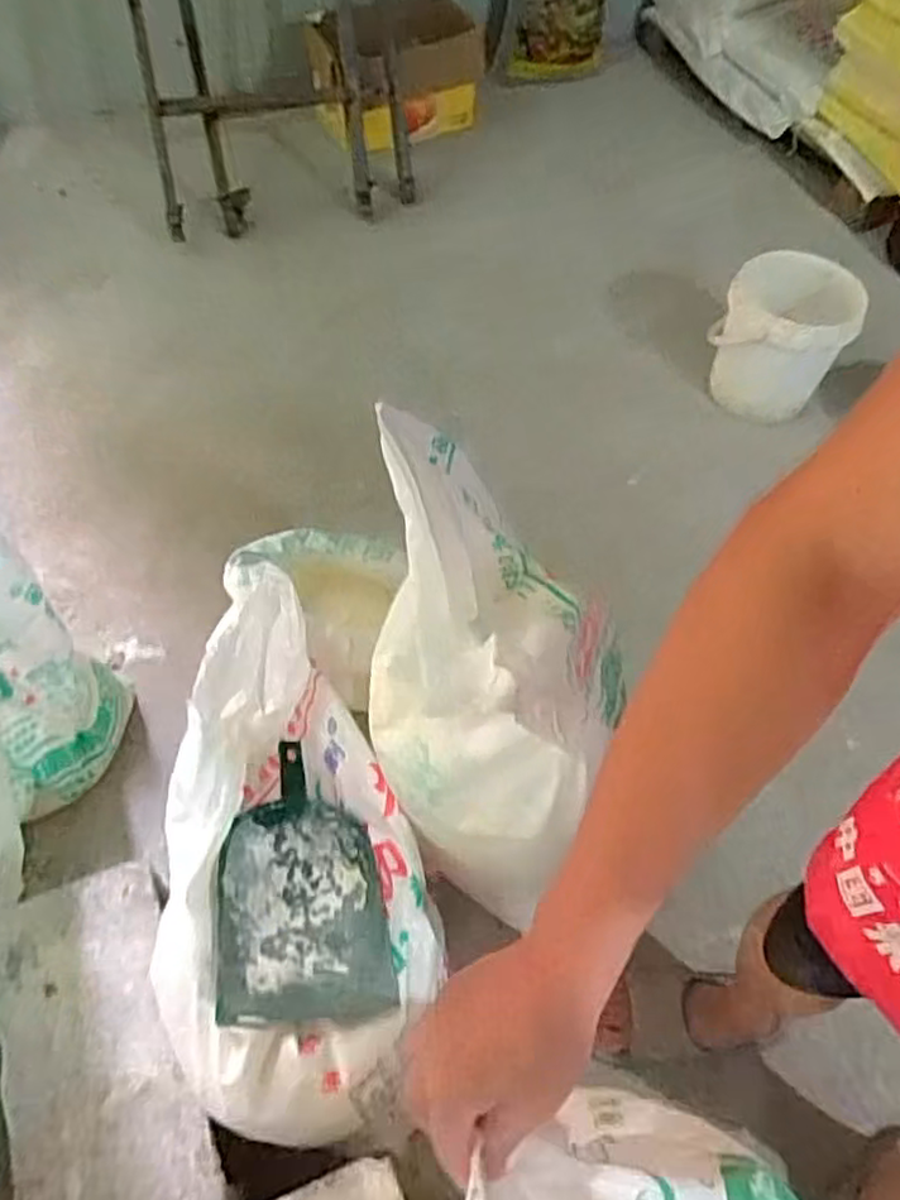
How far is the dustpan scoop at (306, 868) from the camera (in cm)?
92.1
